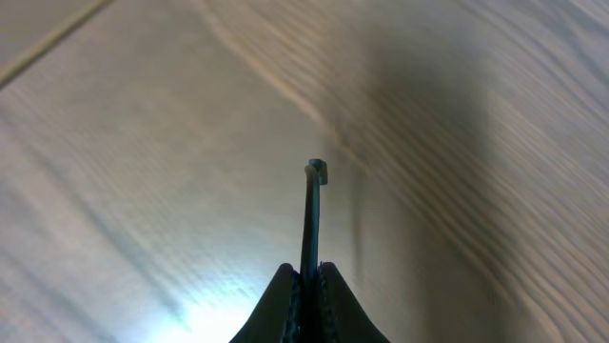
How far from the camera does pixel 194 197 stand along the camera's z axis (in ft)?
0.862

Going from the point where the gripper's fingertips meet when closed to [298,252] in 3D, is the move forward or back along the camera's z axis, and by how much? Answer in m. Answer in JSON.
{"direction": "forward", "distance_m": 0.162}

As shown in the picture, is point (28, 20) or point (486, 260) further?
point (28, 20)

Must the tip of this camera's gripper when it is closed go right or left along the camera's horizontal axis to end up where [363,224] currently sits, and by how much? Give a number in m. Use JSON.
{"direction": "right", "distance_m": 0.048}

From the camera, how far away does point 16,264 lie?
0.813 feet

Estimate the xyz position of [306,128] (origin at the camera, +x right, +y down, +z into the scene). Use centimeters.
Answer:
(-0.1, -3.9, 27.7)

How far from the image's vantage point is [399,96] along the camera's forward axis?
28.6 centimetres

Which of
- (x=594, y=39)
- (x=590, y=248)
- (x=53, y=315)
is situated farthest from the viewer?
(x=594, y=39)

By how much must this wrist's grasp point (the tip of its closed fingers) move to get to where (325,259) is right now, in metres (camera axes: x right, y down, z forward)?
(0.016, 0.039, 0.162)

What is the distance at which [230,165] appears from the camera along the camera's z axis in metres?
0.268

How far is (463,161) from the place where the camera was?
27.7 cm

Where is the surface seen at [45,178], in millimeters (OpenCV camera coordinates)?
(-224, 5, 261)

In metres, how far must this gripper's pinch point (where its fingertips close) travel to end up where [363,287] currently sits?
0.177

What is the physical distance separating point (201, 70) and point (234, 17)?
62mm

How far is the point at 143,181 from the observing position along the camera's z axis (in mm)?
263

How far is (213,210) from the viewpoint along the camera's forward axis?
261 millimetres

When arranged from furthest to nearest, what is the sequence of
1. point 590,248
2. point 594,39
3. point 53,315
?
1. point 594,39
2. point 590,248
3. point 53,315

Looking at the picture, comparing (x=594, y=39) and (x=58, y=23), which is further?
(x=594, y=39)

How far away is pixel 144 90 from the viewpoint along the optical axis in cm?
27.8

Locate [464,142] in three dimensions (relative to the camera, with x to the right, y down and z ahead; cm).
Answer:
(14.3, -2.7, 28.0)

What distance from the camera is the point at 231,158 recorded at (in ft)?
0.884

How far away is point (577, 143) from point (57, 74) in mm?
482

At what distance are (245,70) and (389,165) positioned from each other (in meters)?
0.157

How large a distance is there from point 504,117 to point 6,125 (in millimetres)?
448

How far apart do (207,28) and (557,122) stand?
1.120ft

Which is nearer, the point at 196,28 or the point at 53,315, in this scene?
the point at 53,315

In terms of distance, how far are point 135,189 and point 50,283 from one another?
98 millimetres
